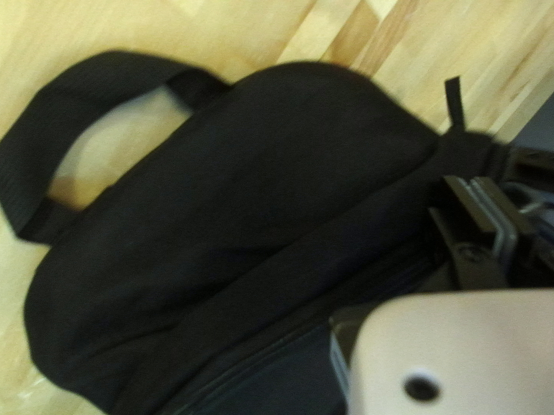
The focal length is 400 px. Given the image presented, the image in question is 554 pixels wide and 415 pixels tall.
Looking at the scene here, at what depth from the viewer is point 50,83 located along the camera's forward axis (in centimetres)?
16.7

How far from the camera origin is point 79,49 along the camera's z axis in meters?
0.169

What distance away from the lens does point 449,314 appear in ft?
0.274

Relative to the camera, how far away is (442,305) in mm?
87

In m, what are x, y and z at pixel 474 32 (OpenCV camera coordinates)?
(0.166, -0.147, 0.327)

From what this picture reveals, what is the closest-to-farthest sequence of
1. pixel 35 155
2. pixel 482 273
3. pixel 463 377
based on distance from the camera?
pixel 463 377 → pixel 482 273 → pixel 35 155

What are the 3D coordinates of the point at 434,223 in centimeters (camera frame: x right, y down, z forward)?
(5.8, 0.6, 14.5)

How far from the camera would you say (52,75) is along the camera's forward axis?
16.9cm

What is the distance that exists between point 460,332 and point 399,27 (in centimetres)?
24.8

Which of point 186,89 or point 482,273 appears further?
point 186,89

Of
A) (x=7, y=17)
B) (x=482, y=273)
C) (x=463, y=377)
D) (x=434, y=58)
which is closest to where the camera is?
(x=463, y=377)

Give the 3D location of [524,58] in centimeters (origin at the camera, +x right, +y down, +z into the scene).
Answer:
(26.3, -15.9, 41.0)

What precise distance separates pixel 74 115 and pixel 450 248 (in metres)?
0.157

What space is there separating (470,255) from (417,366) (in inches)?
2.22

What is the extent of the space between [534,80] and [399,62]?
279mm

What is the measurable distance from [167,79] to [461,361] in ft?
0.547

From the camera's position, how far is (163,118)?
8.31 inches

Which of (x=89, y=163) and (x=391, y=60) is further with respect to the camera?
(x=391, y=60)

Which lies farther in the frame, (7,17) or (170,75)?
(170,75)

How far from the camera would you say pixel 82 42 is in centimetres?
16.8

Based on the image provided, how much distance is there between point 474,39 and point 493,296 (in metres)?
0.319

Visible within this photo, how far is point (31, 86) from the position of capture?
0.550ft

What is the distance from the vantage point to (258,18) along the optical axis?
206 mm
